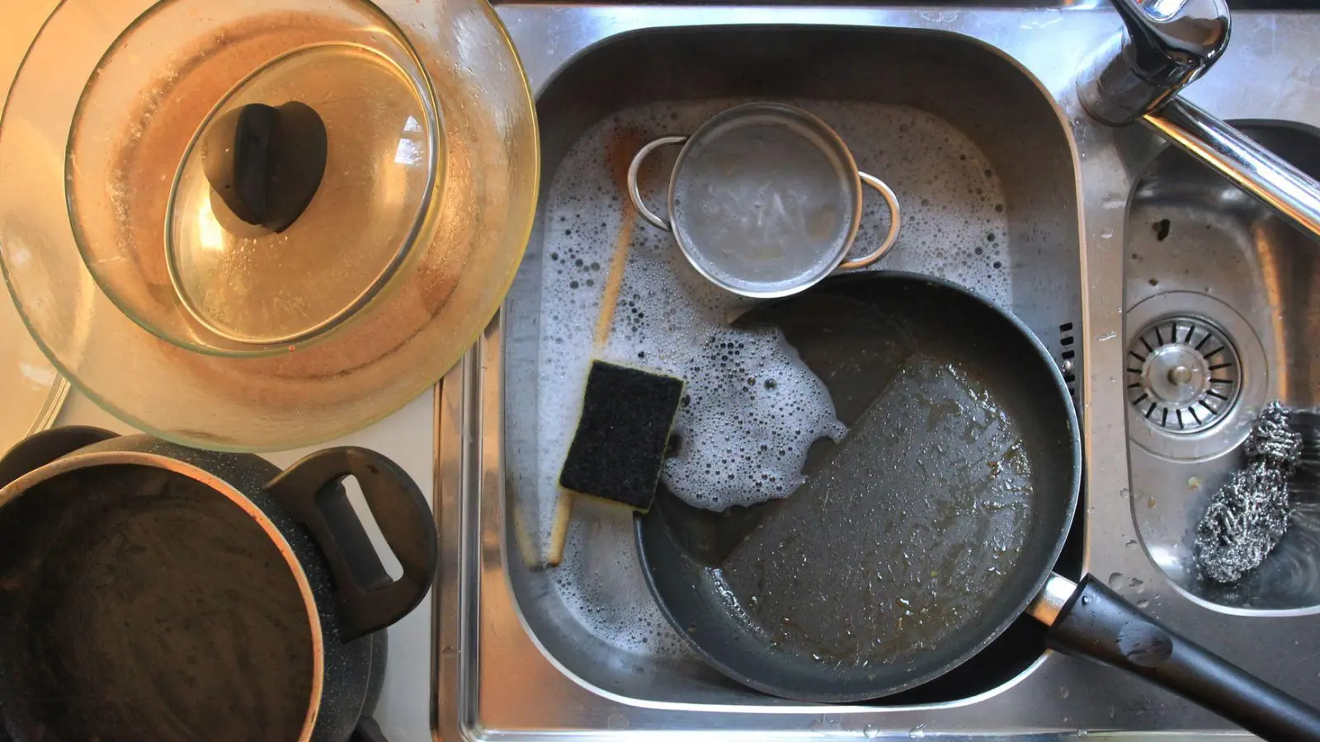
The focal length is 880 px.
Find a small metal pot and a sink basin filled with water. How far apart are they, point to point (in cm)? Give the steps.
Small metal pot: pixel (766, 201), depth ≈ 54.8 cm
Sink basin filled with water: pixel (667, 313), depth ≈ 56.3 cm
Gap across the image ≈ 9.3 cm
Depth gap = 56.3 - 54.8 = 1.5 cm
Distance = √(gap across the image² + depth gap²) = √(9.3² + 1.5²) = 9.4 cm
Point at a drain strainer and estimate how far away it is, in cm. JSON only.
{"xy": [1183, 374], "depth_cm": 55.7}
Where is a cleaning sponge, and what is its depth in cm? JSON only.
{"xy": [622, 434], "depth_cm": 51.4}
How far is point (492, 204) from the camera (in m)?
0.411
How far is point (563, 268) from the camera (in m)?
0.561
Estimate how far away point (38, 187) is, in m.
0.390
